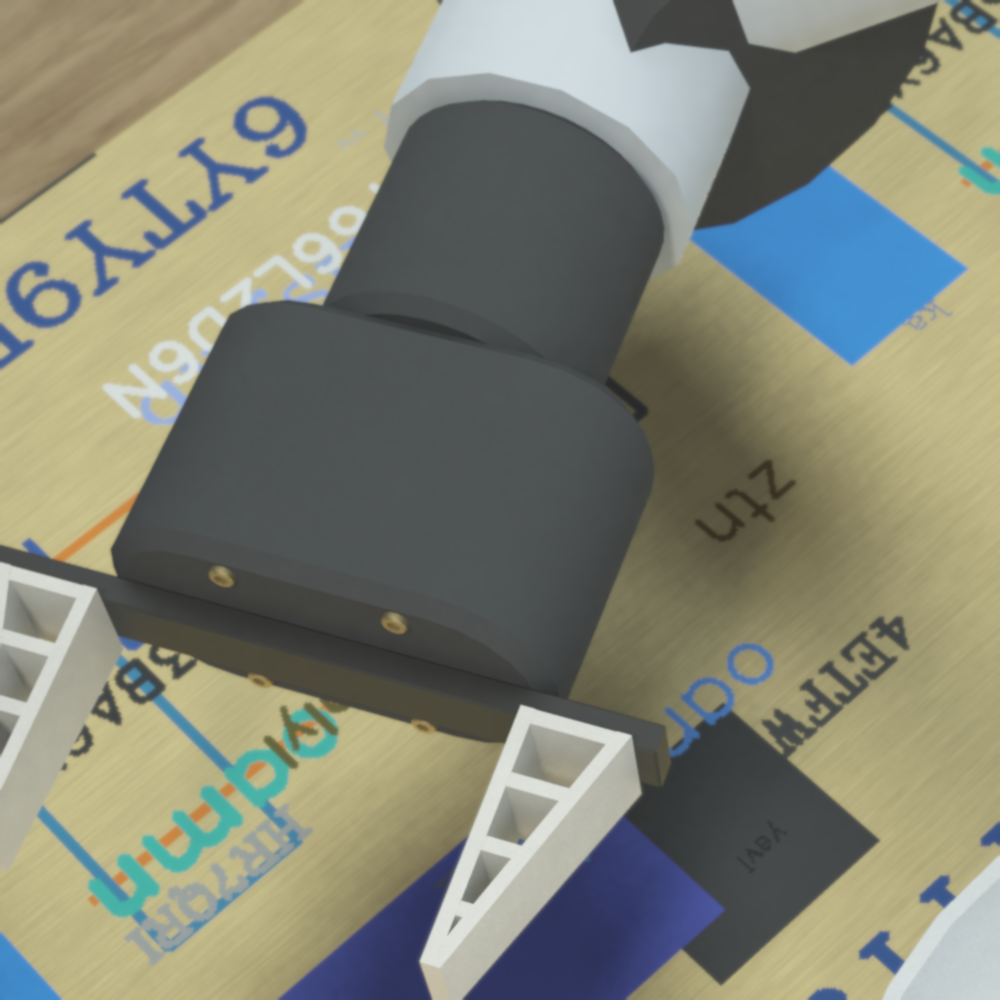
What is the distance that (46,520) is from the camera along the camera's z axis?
695 mm

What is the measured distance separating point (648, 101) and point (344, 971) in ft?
0.640

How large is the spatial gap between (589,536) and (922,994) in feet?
0.342

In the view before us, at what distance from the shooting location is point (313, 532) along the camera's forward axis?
1.730ft

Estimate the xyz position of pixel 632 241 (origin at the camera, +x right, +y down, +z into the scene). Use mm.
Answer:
(26, -50, 574)

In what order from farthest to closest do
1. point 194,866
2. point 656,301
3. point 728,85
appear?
point 656,301 → point 194,866 → point 728,85

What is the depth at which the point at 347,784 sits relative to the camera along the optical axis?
2.129ft

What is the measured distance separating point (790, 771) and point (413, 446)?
0.149 meters

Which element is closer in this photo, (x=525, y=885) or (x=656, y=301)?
(x=525, y=885)

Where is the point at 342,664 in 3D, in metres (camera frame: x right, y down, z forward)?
(-0.029, 0.030, 0.533)

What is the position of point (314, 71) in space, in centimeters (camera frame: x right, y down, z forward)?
(-4.8, -11.2, 76.5)

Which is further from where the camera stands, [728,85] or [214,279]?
[214,279]

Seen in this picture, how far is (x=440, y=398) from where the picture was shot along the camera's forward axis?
540 millimetres

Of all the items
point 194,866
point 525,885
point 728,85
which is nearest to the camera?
point 525,885

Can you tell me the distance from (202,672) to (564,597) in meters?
0.162

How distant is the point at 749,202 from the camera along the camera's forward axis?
63.6 centimetres

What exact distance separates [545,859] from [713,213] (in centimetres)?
17.8

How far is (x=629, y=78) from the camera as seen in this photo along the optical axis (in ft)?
1.882

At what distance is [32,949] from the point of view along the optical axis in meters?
0.634

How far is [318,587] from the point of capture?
524 mm

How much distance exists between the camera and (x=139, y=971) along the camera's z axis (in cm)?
62.9

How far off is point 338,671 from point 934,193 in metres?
0.257
